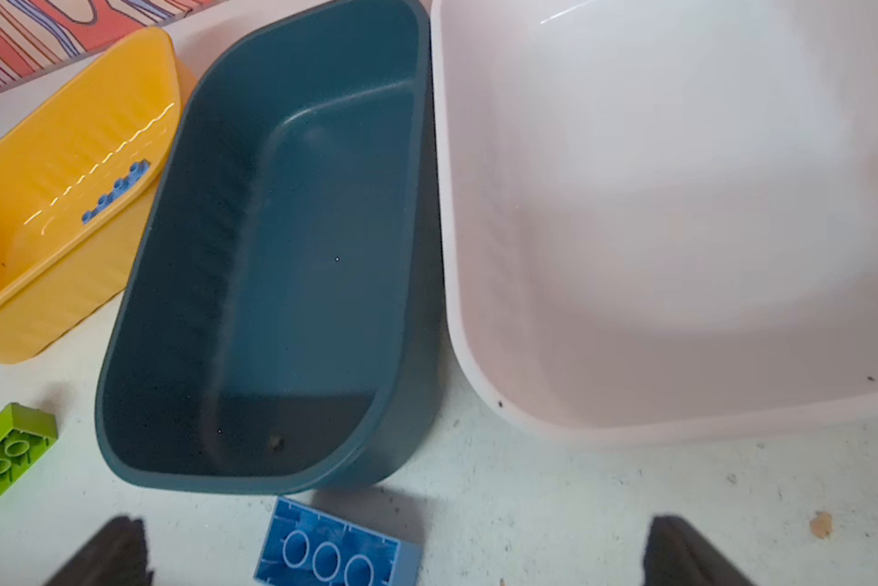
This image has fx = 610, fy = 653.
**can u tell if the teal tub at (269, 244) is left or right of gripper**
left

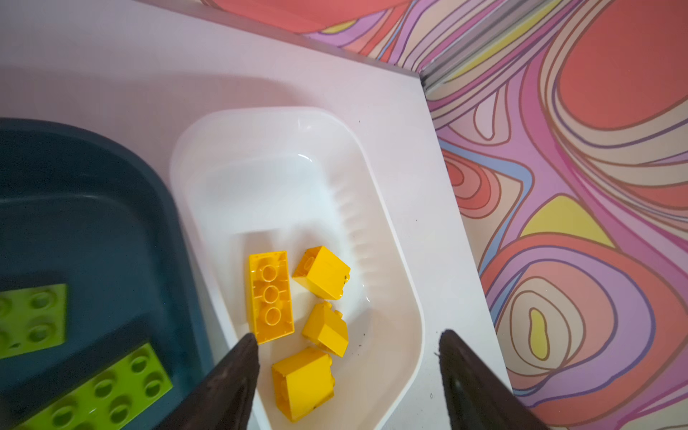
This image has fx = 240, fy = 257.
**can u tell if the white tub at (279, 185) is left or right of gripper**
left

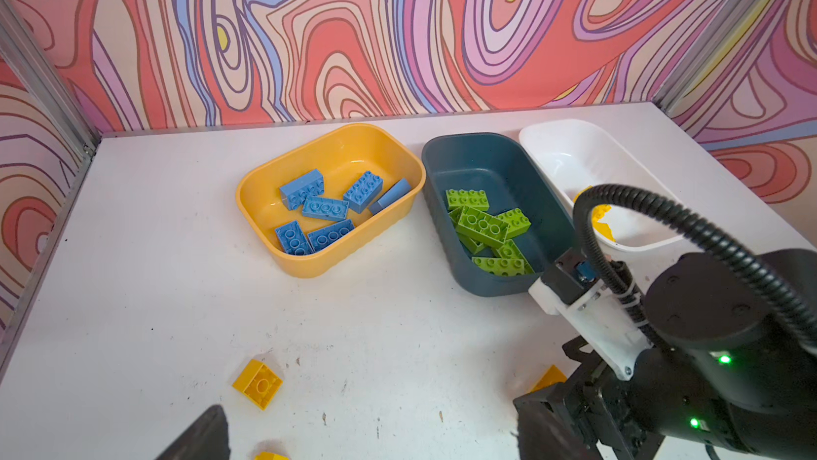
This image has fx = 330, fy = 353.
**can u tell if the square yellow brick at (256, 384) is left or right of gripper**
left

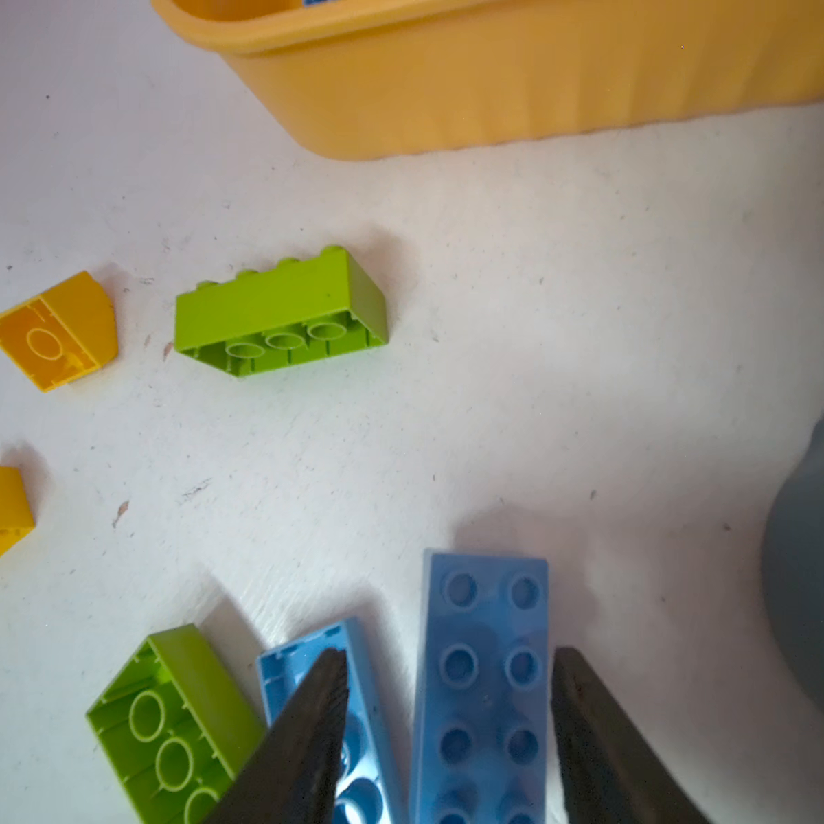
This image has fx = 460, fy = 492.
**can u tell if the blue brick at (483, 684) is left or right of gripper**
right

